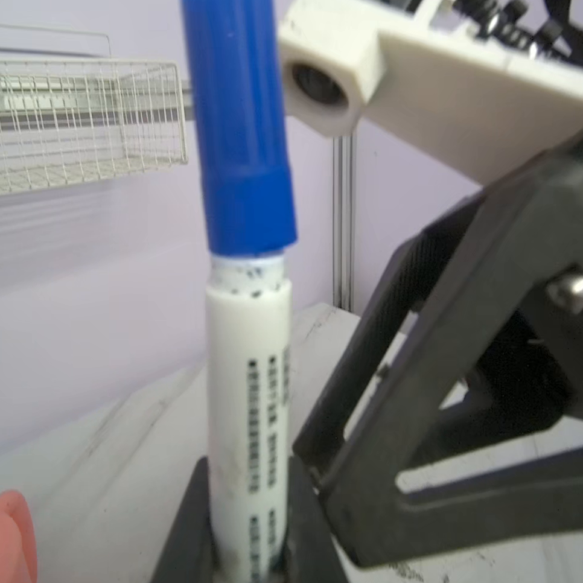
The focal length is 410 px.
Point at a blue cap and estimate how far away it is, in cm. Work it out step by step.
Pixel: (229, 19)
Endpoints: (195, 117), (283, 108)
Span in pixels = √((283 - 195)² + (117 - 108)²) = 88 px
Actual span ≈ 1.2 cm
Distance from the camera = focal length × actual span / span in pixels = 410 × 1.2 / 88 = 5.6 cm
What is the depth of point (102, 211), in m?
0.513
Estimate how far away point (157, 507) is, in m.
0.405
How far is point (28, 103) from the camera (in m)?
0.420
